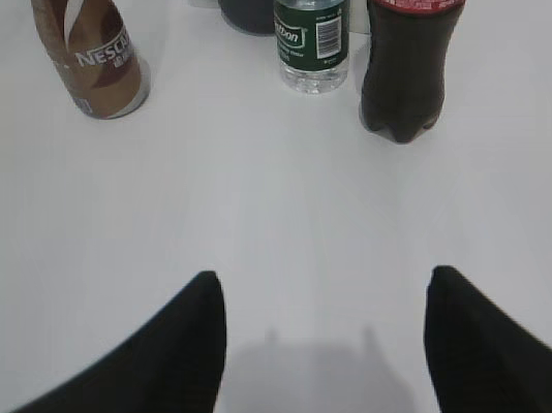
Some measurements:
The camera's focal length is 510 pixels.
how much do we translate the arm in the plane perpendicular to the gripper's axis to target the bottle at x=81, y=30
A. left 15.4 cm; up 3.9 cm
B. right 15.4 cm; up 3.9 cm
C. left 15.4 cm; down 3.9 cm
D. right 15.4 cm; down 3.9 cm
A

Along the tool's pointing axis, how far past the tip is the bottle at x=81, y=30?
A. 67.0 cm
B. 40.9 cm
C. 24.9 cm
C

